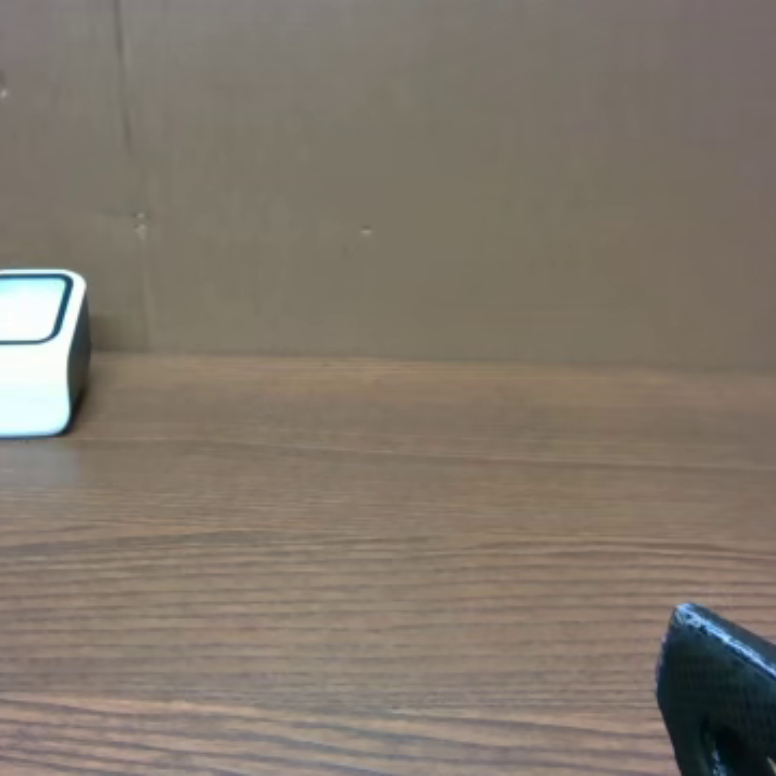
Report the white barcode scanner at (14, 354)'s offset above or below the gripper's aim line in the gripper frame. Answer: down 4.4 inches
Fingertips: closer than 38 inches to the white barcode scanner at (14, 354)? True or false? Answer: true
